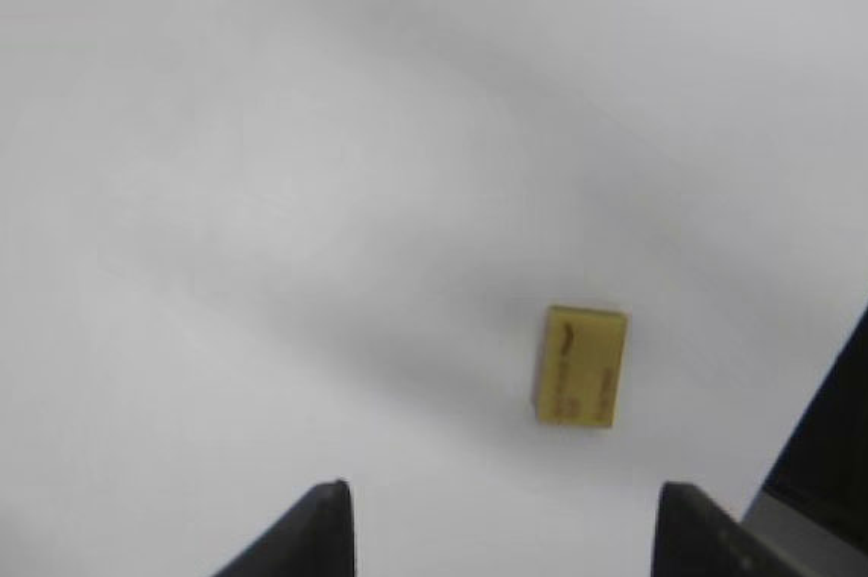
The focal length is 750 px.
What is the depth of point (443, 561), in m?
0.222
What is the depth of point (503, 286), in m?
0.206
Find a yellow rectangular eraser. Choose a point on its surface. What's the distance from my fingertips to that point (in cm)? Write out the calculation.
Where the fingertips would meet: at (503, 557), depth ≈ 12.0 cm
Yellow rectangular eraser: at (582, 337), depth ≈ 19.9 cm
Ahead = object depth − fingertip depth = 19.9 − 12.0 = 7.9 cm
Right of the fingertips ≈ 2.3 cm
Down from the fingertips ≈ -3.5 cm
Total distance = √(ahead² + right² + down²) = √(7.9² + 2.3² + (-3.5)²) = 8.9 cm
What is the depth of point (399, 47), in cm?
19.3
